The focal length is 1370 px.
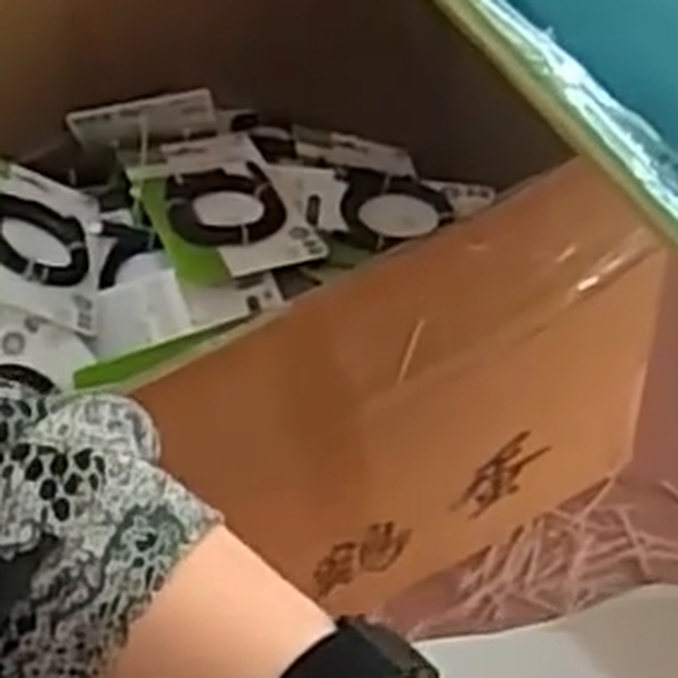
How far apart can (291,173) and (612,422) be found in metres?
0.36

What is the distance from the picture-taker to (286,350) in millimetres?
790

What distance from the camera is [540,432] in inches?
42.41

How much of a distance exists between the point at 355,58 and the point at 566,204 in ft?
0.71

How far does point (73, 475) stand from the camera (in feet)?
1.15

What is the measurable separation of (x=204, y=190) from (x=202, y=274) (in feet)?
0.32

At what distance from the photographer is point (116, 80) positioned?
3.253 ft

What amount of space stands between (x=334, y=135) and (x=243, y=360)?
368 mm

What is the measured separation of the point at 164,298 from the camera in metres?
0.91

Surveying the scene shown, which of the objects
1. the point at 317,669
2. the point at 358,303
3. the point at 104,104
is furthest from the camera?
the point at 104,104

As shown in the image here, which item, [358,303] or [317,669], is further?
[358,303]

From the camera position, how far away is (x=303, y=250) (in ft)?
3.05

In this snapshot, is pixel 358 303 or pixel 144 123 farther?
pixel 144 123

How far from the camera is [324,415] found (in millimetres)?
842

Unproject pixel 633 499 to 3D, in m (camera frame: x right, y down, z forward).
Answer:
(0.264, 0.143, 1.225)

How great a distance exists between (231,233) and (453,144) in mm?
250

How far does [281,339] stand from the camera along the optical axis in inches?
30.82

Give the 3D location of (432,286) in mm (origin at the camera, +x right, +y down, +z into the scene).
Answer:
(56, -32, 822)

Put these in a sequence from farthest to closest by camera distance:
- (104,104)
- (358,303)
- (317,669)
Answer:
(104,104)
(358,303)
(317,669)

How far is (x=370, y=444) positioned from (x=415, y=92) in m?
0.30

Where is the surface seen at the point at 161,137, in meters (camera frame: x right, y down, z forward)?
(-0.133, -0.152, 1.026)

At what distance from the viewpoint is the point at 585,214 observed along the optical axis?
2.869 feet
